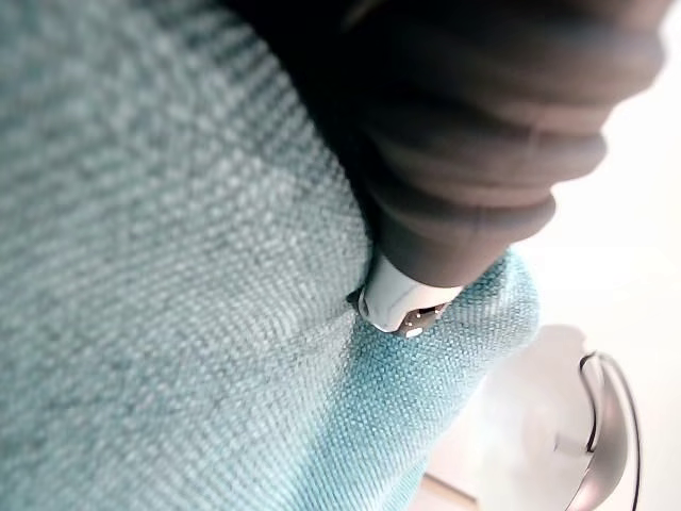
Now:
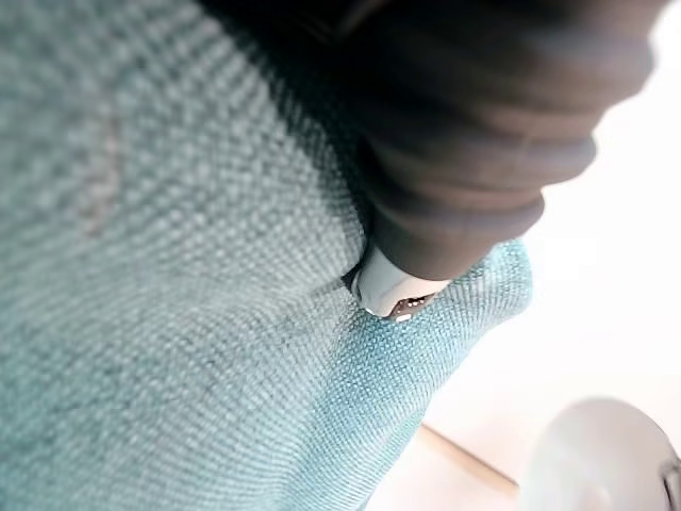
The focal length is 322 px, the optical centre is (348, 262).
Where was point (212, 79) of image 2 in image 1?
out of view
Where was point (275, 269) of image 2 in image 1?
moved
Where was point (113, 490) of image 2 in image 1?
out of view
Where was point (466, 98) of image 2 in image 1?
on the gripper
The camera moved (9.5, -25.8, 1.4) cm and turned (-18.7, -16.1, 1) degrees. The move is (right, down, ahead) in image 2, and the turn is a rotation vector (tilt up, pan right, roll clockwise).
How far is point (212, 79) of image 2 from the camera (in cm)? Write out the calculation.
Same point in image 1: out of view, so can't triangulate
Depth by eye ≈ 5.1 cm
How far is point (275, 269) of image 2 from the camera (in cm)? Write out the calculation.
Same point in image 1: it moved, so can't triangulate
Depth by eye ≈ 7.2 cm
